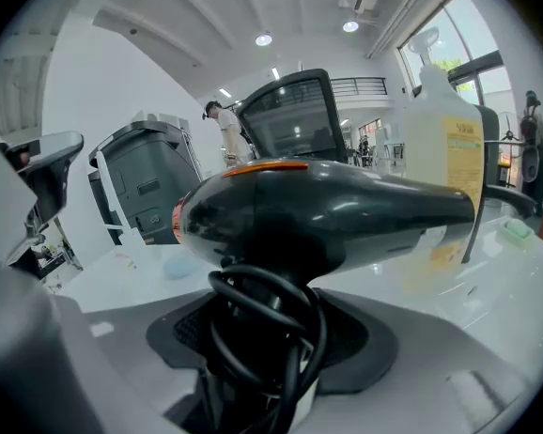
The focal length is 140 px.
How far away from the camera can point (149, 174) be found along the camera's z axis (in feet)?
1.783

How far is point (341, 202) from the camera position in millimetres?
70

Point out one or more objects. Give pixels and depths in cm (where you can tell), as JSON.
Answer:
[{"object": "hair dryer", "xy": [343, 213], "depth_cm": 7.0}, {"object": "counter", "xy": [493, 288]}]

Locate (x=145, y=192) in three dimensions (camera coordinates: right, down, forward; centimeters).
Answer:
(-61.9, -12.3, 55.3)

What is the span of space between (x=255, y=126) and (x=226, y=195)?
727 mm

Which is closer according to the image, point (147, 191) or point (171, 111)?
point (147, 191)

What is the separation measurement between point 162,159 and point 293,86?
0.676 m

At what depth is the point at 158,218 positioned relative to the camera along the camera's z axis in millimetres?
612

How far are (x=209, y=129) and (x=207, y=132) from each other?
0.202 m

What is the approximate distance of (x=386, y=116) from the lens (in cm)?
387.0

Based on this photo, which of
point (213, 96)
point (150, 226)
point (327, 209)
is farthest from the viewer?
point (213, 96)

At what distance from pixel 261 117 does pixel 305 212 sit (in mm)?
704

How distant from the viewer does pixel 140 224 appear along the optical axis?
0.586m

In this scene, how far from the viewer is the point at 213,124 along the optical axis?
3057 mm

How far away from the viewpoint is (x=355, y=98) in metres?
3.809

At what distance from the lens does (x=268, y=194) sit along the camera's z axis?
0.074 metres

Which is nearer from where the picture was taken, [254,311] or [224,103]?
[254,311]

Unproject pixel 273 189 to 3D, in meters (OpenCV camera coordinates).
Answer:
(0.001, -0.015, 0.074)
